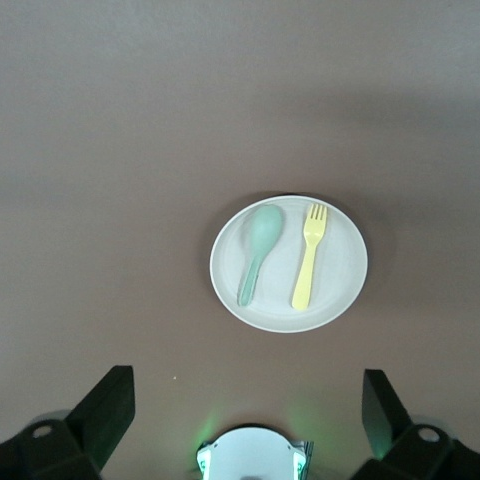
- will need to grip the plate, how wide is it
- 19.9 cm
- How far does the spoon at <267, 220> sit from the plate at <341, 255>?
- 11.4 cm
